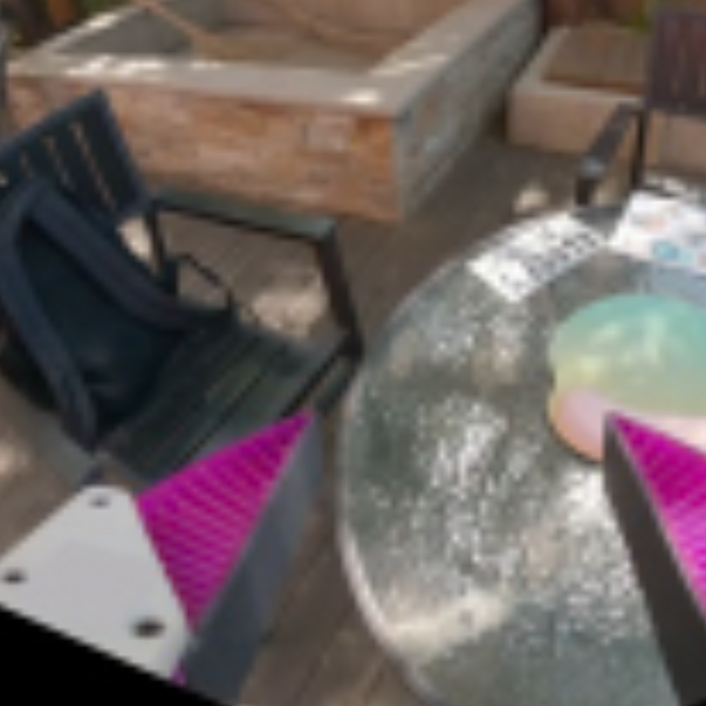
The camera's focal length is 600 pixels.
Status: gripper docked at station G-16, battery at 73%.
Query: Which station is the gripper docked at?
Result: The gripper is docked at station G-16.
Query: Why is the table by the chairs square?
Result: The table isn't square; its edge is curved, so it looks round.
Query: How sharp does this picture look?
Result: The picture is quite blurry, with fine details like printed text smeared out.
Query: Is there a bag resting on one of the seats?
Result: Yes, a dark bag with straps is resting on the seat at the left.
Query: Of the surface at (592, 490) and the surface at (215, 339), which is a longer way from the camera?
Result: surface at (215, 339)
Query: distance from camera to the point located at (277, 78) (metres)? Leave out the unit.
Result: 2.002
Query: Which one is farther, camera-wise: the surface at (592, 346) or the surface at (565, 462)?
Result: surface at (592, 346)
